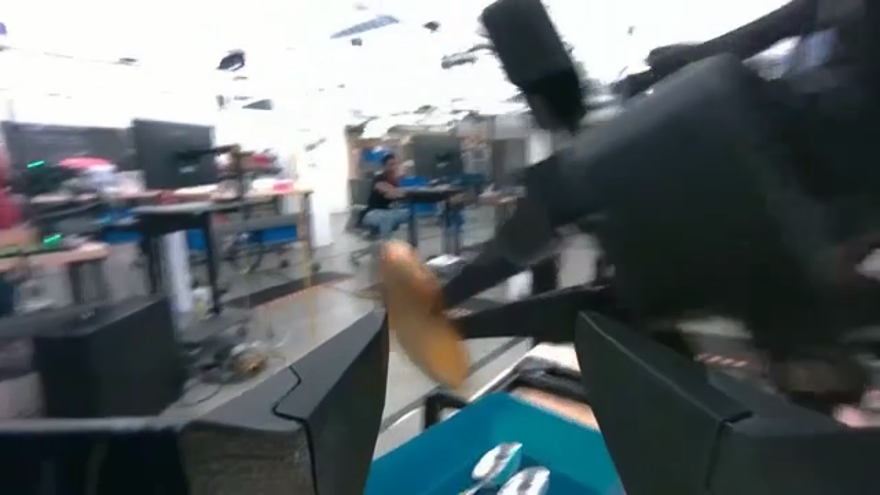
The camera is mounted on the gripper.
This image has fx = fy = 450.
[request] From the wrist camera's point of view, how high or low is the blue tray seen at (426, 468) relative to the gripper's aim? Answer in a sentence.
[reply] In the tool frame, the up-or-down offset from the tool line to the blue tray seen at (426, 468) is 32.9 centimeters down.
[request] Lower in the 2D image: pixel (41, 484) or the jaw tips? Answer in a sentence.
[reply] Pixel (41, 484) is lower in the 2D image.
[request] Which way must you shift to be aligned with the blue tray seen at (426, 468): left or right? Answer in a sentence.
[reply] Measured against the claw, the blue tray seen at (426, 468) lies left.
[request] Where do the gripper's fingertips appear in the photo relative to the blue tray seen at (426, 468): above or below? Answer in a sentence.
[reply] The gripper's fingertips appear above the blue tray seen at (426, 468) in the photo.
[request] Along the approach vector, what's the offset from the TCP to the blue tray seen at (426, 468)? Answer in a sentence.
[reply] The gripper's remaining advance to be level with the blue tray seen at (426, 468) is 27.5 centimeters.
